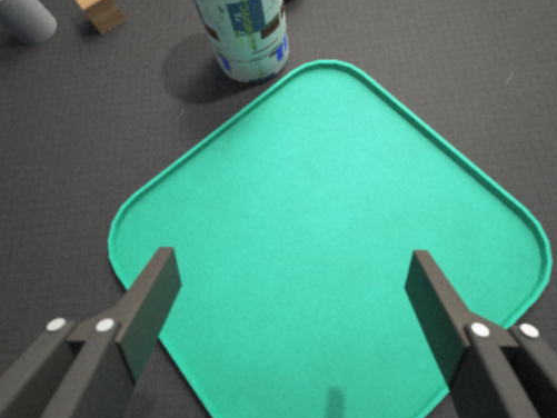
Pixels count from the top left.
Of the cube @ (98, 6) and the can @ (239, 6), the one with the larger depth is the cube.
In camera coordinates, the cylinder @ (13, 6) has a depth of 13.1 inches.
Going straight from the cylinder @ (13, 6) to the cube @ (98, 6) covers 3.1 inches.
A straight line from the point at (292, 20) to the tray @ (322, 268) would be 10.6 inches long.
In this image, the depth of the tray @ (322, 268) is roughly 10.2 inches.
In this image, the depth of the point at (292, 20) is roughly 13.4 inches.
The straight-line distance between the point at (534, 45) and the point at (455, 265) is 9.5 inches.
